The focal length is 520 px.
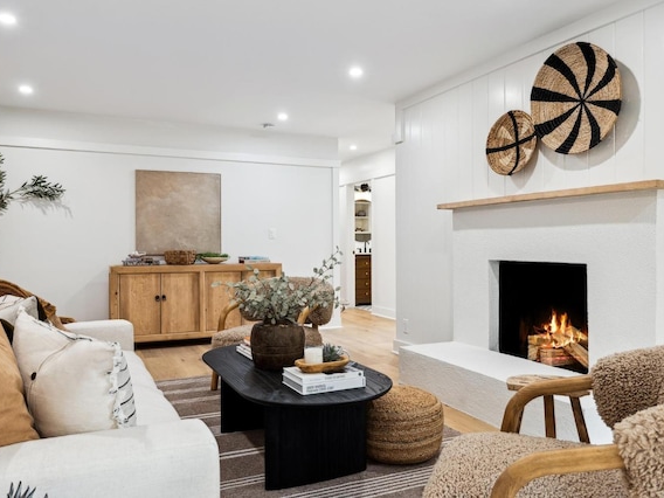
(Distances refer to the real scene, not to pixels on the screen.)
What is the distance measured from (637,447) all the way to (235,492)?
1.69 m

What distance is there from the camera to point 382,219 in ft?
25.6

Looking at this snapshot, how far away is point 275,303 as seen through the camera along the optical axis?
2.46 meters

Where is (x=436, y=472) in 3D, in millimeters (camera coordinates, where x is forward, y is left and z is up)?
(1361, -277, -592)

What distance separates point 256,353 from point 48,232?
3709 mm

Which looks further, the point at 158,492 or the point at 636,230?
the point at 636,230

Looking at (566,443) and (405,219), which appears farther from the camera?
(405,219)

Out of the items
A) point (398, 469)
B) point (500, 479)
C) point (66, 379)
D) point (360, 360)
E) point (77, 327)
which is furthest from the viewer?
point (360, 360)

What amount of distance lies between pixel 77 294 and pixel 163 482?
15.4ft

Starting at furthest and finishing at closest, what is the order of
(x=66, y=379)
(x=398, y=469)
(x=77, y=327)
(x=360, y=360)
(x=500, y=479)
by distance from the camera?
(x=360, y=360) > (x=77, y=327) > (x=398, y=469) > (x=66, y=379) > (x=500, y=479)

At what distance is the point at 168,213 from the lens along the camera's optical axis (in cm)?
574

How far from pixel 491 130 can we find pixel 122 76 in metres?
2.96

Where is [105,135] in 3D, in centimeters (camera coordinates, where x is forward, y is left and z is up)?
(550, 240, 121)

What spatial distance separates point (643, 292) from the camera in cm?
263

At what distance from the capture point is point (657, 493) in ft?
2.88

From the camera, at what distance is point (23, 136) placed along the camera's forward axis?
203 inches

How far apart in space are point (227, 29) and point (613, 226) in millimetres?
2599

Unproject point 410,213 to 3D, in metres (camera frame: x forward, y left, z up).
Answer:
(4.81, -0.74, 0.33)

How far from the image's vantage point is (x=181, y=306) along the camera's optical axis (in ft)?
17.6

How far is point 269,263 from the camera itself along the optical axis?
18.7ft

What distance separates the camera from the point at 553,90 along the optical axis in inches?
128

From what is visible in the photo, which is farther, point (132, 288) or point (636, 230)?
point (132, 288)

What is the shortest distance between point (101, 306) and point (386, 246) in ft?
13.2
